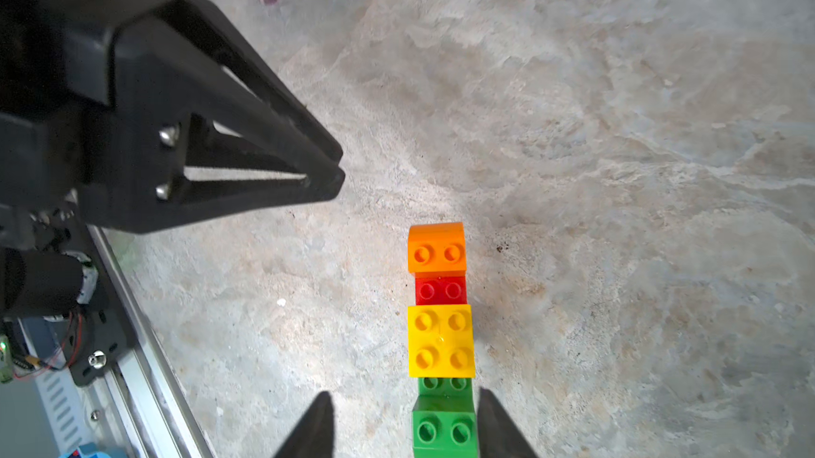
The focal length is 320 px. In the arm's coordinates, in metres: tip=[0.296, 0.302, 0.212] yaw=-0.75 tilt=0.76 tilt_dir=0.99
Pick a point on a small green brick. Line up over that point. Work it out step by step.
Small green brick: at (445, 432)
Spot straight below the gripper: (421, 374)
Error right in the picture ~ 0.011 m
Error up in the picture ~ -0.025 m
Picture right, in the arm's axes = (cos(yaw), sin(yaw)) = (cos(-0.75), sin(-0.75)) = (0.732, -0.682)
Picture up, in the arm's axes = (-sin(yaw), cos(yaw)) = (0.682, 0.732)
Move = error right * picture right + error up * picture up = 0.011 * (0.732, -0.682) + (-0.025) * (0.682, 0.732) = (-0.009, -0.026) m
Goal = tip + move = (0.296, 0.302) + (-0.009, -0.026) = (0.287, 0.276) m
Distance to move = sqrt((-0.009)**2 + (-0.026)**2) = 0.028 m
Lined up before moving (within 0.02 m)? 0.028 >= 0.02, so no
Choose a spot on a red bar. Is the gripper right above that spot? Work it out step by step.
Red bar: at (440, 290)
Spot straight below the gripper: (421, 374)
Error right in the picture ~ 0.010 m
Error up in the picture ~ 0.038 m
Picture right, in the arm's axes = (cos(yaw), sin(yaw)) = (cos(-0.75), sin(-0.75)) = (0.732, -0.682)
Picture up, in the arm's axes = (-sin(yaw), cos(yaw)) = (0.682, 0.732)
Move = error right * picture right + error up * picture up = 0.010 * (0.732, -0.682) + 0.038 * (0.682, 0.732) = (0.033, 0.021) m
Goal = tip + move = (0.296, 0.302) + (0.033, 0.021) = (0.329, 0.323) m
Distance to move = sqrt(0.033**2 + 0.021**2) = 0.039 m
Lined up (within 0.02 m)? 0.039 >= 0.02, so no
